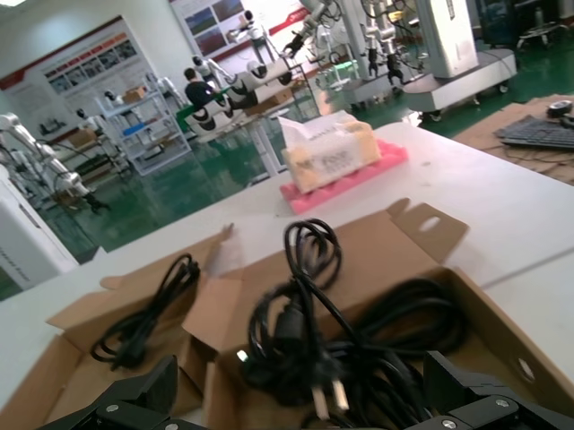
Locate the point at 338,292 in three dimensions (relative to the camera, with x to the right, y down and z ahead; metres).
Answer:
(0.052, 0.078, 0.363)

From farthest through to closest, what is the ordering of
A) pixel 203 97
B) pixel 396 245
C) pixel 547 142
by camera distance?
pixel 203 97
pixel 547 142
pixel 396 245

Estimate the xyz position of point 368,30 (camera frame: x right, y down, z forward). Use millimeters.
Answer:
(555, -1307, 2437)

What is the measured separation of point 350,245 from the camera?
460 mm

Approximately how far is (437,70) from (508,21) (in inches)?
44.35

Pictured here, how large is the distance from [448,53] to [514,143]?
1165mm

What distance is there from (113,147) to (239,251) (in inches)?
255.55

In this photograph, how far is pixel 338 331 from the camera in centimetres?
32.6

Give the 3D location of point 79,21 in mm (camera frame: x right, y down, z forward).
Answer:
(-3813, -3557, 6327)

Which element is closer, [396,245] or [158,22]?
[396,245]

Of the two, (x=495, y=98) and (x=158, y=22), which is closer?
(x=495, y=98)

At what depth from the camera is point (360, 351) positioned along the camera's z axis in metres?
0.29

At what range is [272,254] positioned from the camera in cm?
55.1

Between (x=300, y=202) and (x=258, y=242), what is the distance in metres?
0.10

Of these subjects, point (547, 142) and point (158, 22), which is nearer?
point (547, 142)

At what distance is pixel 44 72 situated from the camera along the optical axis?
21.111ft

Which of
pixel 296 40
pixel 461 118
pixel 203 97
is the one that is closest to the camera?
pixel 461 118

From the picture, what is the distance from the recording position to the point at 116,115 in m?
5.96

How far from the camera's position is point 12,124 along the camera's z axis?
2294mm

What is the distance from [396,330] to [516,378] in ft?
0.33

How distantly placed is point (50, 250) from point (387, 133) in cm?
218.7

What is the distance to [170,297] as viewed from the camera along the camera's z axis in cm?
47.1

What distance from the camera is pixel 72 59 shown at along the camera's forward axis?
643.7 centimetres
